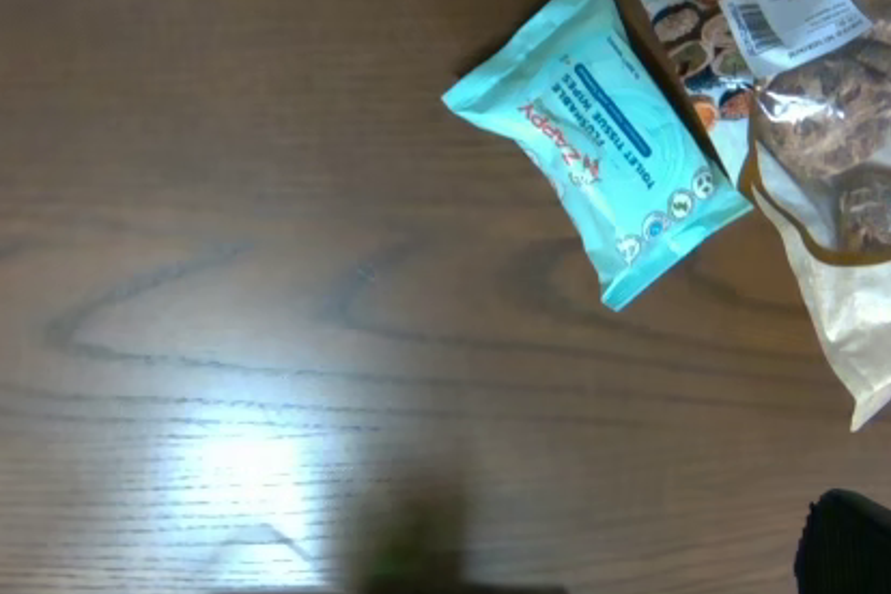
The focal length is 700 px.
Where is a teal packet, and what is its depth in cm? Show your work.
Pixel: (560, 95)
Endpoints: (518, 32), (692, 251)
Size in the image = sqrt((692 - 518)^2 + (251 - 32)^2) = 280 px
Real size: about 12.6 cm
Distance = focal length * real size / size in the image = 700 * 12.6 / 280 = 31.5 cm
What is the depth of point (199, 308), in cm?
34.7
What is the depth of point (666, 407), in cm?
35.4
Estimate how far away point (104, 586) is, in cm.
37.5
